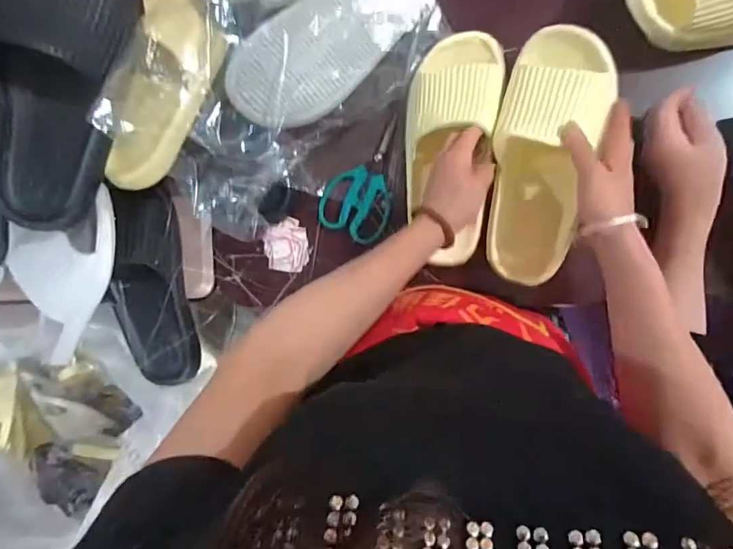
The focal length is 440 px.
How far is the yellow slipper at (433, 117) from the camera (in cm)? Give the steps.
Opposite edges: (467, 31), (430, 264)
Real size parallel to the image plane ~ 25.9 cm
Apparent size = sqrt((467 - 430)**2 + (264 - 31)**2) = 236 px
Distance = focal length * real size / apparent size = 440 * 25.9 / 236 = 48.3 cm
